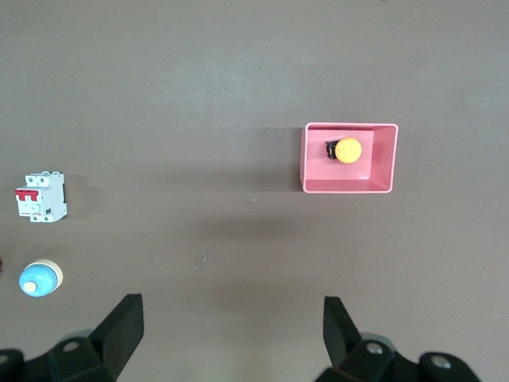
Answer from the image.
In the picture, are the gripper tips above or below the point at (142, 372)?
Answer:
above
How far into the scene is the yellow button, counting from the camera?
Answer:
0.459 m
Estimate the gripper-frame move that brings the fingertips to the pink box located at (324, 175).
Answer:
right 0.137 m, up 0.044 m and forward 0.399 m
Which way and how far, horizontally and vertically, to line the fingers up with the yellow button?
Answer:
right 0.151 m and up 0.087 m
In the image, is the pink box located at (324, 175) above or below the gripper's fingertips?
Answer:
above
